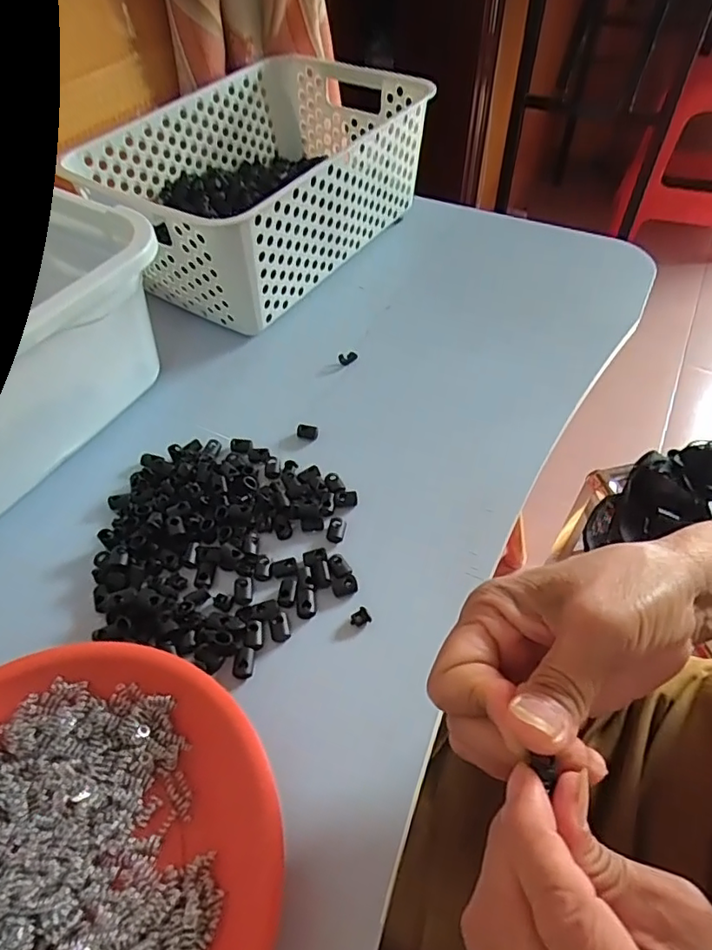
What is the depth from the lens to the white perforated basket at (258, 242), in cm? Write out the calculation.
Edges: (150, 293), (428, 80)
Physical size across the line of sight: about 33.9 cm
Size in pixels = sqrt((428 - 150)^2 + (293 - 80)^2) = 350 px
Focal length: about 550 px
Depth = focal length * physical size / size in pixels = 550 * 33.9 / 350 = 53.3 cm
